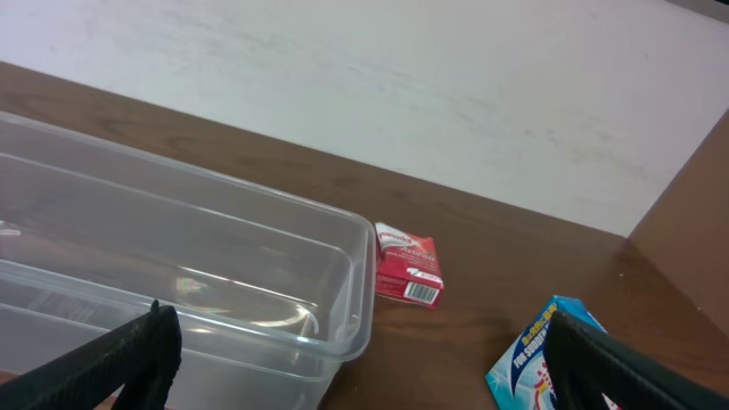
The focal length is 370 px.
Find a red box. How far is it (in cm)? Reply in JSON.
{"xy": [407, 264], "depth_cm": 36.2}
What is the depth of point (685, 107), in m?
0.56
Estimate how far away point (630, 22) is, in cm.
50.7
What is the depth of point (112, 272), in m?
0.29
